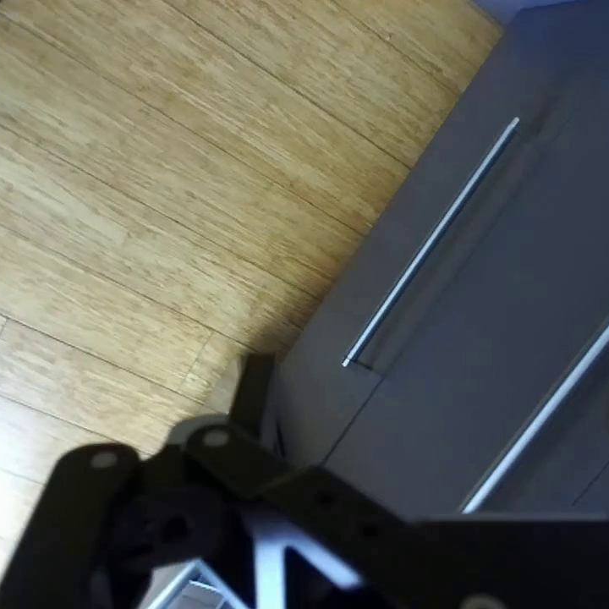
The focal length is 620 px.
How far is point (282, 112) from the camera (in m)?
0.961
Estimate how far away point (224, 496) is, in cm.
10.5
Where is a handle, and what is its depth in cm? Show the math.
Location: (371, 326)
Endpoints: (343, 366), (518, 117)
Apparent span = √((518 - 343)² + (366 - 117)²) = 304 px
Physical span ≈ 33.9 cm
Distance from the camera = focal length × physical span / apparent span = 620 × 33.9 / 304 = 69.1 cm
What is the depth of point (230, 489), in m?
0.101
